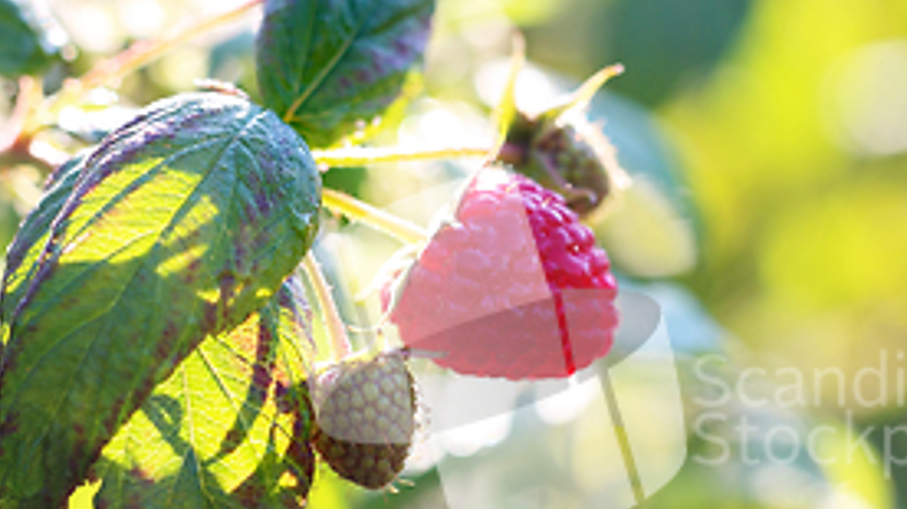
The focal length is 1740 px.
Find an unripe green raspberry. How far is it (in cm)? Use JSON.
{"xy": [366, 418], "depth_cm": 15.2}
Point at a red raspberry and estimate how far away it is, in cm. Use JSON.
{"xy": [507, 287], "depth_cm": 15.7}
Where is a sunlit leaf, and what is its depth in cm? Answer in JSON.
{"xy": [136, 284], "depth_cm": 13.8}
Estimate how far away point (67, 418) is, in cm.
13.5
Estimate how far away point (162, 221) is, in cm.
14.0
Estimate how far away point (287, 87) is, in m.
0.159
